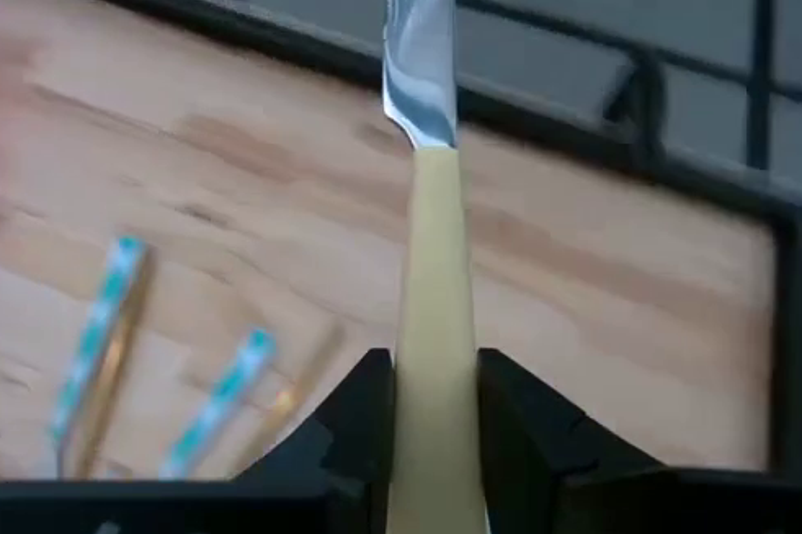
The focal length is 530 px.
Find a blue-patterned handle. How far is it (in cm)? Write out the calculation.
Pixel: (129, 249)
Opposite edges: (53, 459), (134, 238)
Apparent size = √((134 - 53)² + (459 - 238)²) = 235 px
Real size ≈ 13.7 cm
Distance = focal length · real size / apparent size = 530 · 13.7 / 235 = 30.9 cm
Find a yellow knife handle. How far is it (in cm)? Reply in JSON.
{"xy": [435, 533], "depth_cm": 8.9}
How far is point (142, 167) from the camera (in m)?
0.365
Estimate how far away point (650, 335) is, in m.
0.329
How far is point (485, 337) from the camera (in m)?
0.322
